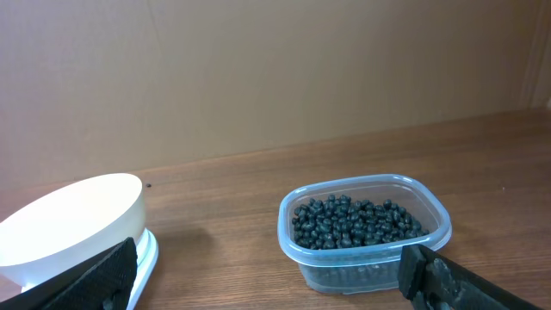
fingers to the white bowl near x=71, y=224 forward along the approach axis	24 centimeters
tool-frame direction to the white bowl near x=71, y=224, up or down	Down
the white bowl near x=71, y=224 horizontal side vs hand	Left
